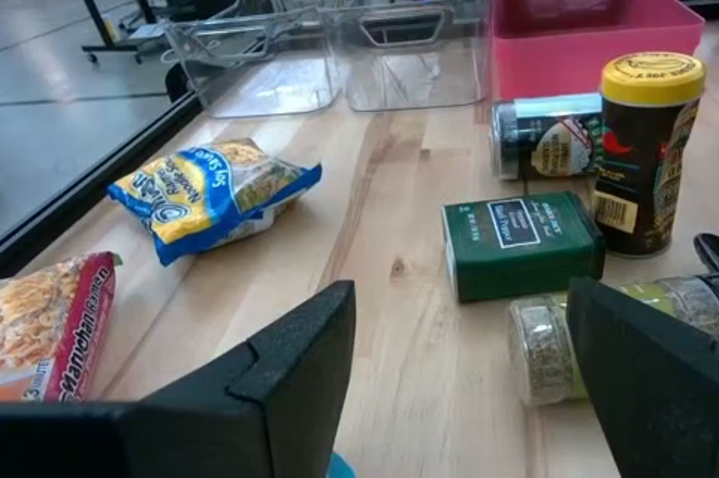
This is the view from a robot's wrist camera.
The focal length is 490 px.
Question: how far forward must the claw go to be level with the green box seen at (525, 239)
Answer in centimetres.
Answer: Around 14.4 centimetres.

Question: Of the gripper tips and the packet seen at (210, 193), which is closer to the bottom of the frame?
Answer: The gripper tips.

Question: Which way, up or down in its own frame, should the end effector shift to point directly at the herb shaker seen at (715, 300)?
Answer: Down.

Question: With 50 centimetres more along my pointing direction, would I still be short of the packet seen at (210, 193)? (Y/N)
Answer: N.

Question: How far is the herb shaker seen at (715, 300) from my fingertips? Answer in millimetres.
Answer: Around 142 millimetres.

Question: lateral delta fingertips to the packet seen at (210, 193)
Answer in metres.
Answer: 0.154 metres left.

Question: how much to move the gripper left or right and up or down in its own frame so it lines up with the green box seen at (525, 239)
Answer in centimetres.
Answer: 4.7 centimetres right, 4.7 centimetres down.

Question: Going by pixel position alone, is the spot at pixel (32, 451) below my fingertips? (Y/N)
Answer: Y.

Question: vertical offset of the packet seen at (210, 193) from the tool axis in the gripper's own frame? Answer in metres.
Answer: 0.044 metres down.

